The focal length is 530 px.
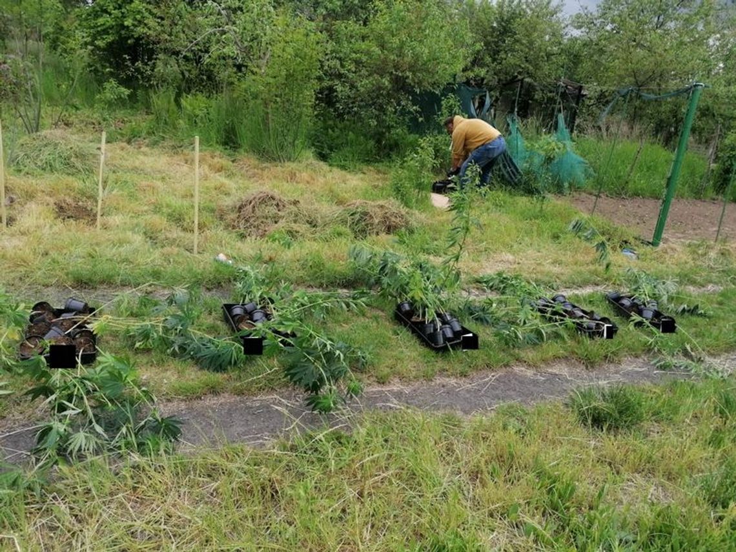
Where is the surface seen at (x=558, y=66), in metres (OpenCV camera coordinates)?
(4.93, -5.44, 13.79)

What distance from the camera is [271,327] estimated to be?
283cm

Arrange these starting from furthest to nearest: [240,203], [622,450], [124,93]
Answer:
[124,93] > [240,203] > [622,450]

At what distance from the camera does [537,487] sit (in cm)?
210

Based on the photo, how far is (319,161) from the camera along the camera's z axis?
8984mm

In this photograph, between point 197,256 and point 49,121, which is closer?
point 197,256

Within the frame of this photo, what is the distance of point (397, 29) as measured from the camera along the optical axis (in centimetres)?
888

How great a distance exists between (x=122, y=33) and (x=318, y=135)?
16.6 ft

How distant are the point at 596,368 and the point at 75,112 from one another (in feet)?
34.4

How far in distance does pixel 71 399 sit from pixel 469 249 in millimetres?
4038

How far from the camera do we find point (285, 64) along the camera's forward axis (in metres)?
8.27

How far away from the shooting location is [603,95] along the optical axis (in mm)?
12102

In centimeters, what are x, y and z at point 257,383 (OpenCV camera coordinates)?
(-57, 55, 275)

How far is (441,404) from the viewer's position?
2.78m

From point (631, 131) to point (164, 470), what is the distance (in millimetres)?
12185

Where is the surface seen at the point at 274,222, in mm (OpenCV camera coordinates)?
(-968, -556, 5516)

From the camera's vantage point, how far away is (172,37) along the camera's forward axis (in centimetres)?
1026

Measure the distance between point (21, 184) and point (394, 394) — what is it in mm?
4998

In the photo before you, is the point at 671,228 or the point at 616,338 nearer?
the point at 616,338

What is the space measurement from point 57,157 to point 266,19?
4318 millimetres

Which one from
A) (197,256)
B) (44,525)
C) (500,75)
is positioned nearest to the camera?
(44,525)

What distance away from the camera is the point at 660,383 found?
324 cm
